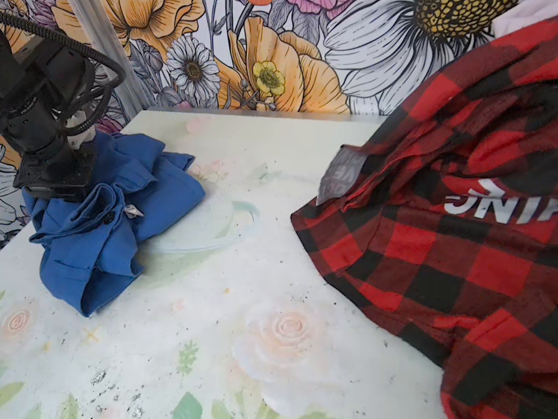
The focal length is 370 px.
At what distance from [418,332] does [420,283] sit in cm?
5.5

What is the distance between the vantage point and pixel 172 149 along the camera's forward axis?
0.647 metres

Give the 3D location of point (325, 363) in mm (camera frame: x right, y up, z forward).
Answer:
(40, -132, 334)

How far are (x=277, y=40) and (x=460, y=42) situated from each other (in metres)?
0.247

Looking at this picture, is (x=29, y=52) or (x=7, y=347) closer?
(x=29, y=52)

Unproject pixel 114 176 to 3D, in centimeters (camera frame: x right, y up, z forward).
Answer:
(-23.6, 4.3, 48.8)

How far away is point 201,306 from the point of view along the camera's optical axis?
40.3cm

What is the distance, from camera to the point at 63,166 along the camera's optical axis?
420mm

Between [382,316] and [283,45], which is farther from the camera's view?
[283,45]

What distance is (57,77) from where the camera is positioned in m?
0.392

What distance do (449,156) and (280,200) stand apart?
197 mm

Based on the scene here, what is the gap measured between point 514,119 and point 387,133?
0.091 metres

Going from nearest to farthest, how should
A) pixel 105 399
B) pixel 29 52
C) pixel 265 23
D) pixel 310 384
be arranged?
pixel 310 384 < pixel 105 399 < pixel 29 52 < pixel 265 23

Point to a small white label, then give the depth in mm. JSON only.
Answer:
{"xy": [134, 211], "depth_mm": 481}

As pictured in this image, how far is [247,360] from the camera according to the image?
0.349 m

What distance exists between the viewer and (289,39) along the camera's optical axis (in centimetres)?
58.3

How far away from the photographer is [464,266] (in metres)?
0.365

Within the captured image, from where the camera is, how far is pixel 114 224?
429 mm
